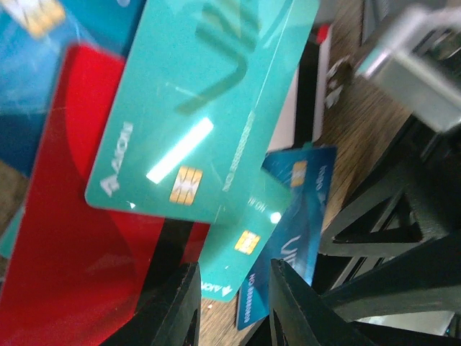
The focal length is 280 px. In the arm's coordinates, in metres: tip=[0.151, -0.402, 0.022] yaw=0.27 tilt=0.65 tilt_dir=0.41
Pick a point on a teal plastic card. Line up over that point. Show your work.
Teal plastic card: pixel (209, 73)
Where the gripper would land: (212, 258)
Gap right in the picture ≈ 0.000 m
Gap up in the picture ≈ 0.065 m
Picture right, in the arm's axes = (cos(yaw), sin(yaw)) = (cos(0.27), sin(0.27)) = (0.964, 0.267)
Picture up, in the arm's axes = (-sin(yaw), cos(yaw)) = (-0.267, 0.964)
Move = gap right × picture right + gap up × picture up = 0.000 × (0.964, 0.267) + 0.065 × (-0.267, 0.964) = (-0.017, 0.063) m
Target = tip + move = (0.151, -0.402) + (-0.017, 0.063) = (0.134, -0.339) m
Length of the move = √((-0.017)² + 0.063²) = 0.065 m
Lined up already (within 0.02 m)? 0.065 ≥ 0.02, so no
